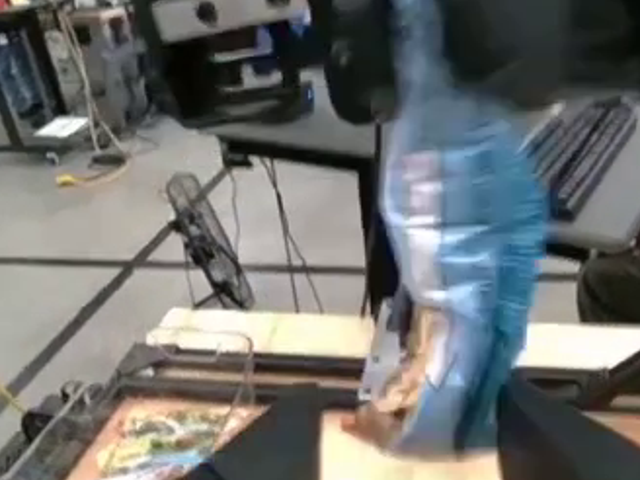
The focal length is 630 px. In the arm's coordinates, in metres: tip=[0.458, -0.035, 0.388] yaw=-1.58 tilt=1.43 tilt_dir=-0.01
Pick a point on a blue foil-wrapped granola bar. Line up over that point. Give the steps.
Blue foil-wrapped granola bar: pixel (463, 252)
Where the gripper would land: (402, 399)
Gap right in the picture ≈ 0.010 m
Gap up in the picture ≈ 0.000 m
Picture right, in the arm's axes = (cos(yaw), sin(yaw)) = (cos(-1.58), sin(-1.58)) = (-0.009, -1.000)
Picture up, in the arm's axes = (-sin(yaw), cos(yaw)) = (1.000, -0.009)
Move = gap right × picture right + gap up × picture up = 0.010 × (-0.009, -1.000) + 0.000 × (1.000, -0.009) = (0.000, -0.010) m
Goal = tip + move = (0.458, -0.035) + (0.000, -0.010) = (0.458, -0.045) m
Distance to move = √(0.000² + (-0.010)²) = 0.010 m
Already lined up (within 0.02 m)? 0.010 < 0.02, so yes
